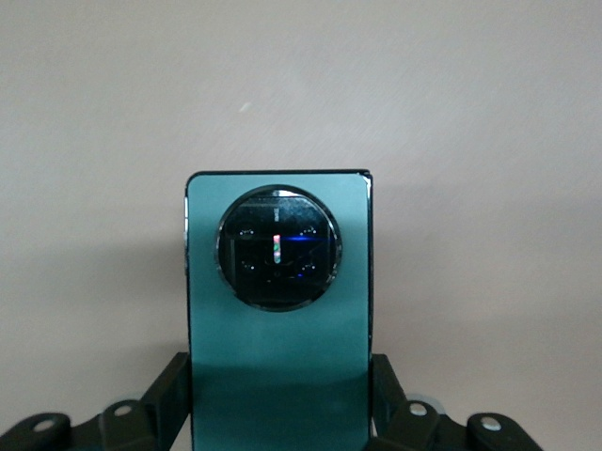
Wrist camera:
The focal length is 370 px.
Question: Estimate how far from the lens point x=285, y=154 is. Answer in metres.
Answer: 0.192 m

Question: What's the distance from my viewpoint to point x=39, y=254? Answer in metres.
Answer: 0.190 m

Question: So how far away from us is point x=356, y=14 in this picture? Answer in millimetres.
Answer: 187 mm

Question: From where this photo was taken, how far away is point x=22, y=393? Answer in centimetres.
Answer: 19.7 cm

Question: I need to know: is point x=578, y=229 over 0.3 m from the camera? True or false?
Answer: false

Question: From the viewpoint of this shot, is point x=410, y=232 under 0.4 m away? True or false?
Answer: true

